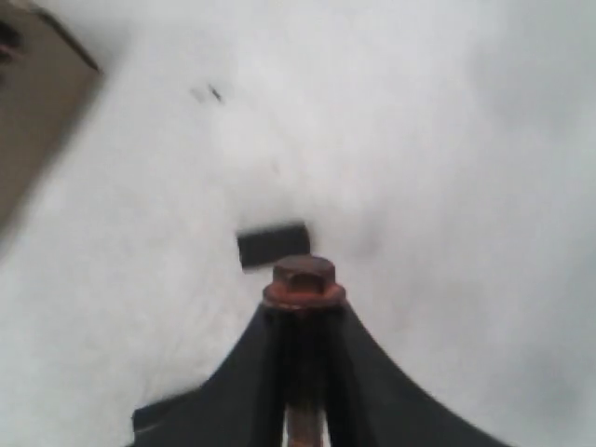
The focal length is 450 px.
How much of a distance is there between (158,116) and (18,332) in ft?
0.41

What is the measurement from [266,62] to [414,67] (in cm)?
7.4

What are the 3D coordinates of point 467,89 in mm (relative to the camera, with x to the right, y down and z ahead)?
(87, -58, 227)

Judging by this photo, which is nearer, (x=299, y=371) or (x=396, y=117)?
(x=299, y=371)

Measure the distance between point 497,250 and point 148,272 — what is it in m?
0.17

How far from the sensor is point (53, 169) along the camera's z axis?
9.03 inches

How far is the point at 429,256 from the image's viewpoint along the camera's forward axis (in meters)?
0.22

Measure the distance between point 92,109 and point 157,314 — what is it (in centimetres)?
10.8

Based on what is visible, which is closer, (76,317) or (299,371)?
(299,371)

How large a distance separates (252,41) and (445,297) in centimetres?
15.8

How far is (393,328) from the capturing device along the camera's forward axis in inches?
8.62

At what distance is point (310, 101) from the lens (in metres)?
0.23

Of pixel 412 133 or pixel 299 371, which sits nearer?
pixel 299 371

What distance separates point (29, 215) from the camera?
0.23 meters

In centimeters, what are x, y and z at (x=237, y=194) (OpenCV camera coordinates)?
(-2.7, -0.6, 22.6)

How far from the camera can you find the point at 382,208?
224mm

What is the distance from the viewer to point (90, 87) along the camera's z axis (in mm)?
231

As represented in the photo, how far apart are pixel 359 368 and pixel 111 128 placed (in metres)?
0.19

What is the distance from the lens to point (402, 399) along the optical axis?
0.236 feet

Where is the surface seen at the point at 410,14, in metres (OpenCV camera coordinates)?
(0.059, -0.096, 0.229)

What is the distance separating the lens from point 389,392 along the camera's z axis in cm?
7.4
